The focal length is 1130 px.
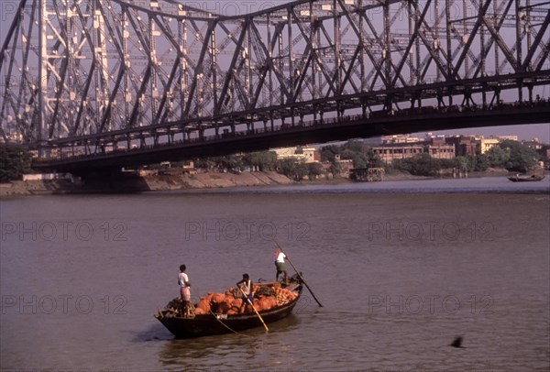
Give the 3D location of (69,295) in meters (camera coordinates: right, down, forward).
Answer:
(-5.38, 2.86, 29.62)

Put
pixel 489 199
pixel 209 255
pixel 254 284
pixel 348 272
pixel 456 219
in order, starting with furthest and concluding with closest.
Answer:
pixel 489 199 > pixel 456 219 > pixel 209 255 > pixel 348 272 > pixel 254 284

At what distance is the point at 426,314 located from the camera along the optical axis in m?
24.3

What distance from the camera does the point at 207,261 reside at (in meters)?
35.7

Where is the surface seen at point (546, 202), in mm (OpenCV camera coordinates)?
(14099, 880, 58781)

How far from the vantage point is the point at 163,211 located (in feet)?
211

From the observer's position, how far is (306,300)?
1056 inches

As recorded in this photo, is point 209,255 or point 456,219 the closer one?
point 209,255

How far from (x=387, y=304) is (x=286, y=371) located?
5982mm

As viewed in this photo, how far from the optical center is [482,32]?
7950cm

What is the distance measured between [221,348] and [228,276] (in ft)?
31.2

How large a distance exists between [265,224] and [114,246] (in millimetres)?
9510

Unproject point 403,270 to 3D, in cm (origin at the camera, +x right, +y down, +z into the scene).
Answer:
(357, 235, 3141)

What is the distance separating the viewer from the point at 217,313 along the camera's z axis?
23266 mm

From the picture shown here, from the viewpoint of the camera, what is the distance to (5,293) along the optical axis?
99.5ft

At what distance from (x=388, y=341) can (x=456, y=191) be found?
2305 inches

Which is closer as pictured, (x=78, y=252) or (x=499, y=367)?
(x=499, y=367)

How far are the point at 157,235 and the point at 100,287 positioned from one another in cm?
1627

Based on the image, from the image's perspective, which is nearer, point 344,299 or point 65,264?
point 344,299

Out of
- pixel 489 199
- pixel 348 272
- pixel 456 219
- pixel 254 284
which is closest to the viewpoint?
pixel 254 284

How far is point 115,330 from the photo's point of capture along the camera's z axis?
24188mm

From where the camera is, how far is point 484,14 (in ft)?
257

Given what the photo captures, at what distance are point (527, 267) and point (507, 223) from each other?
1499cm
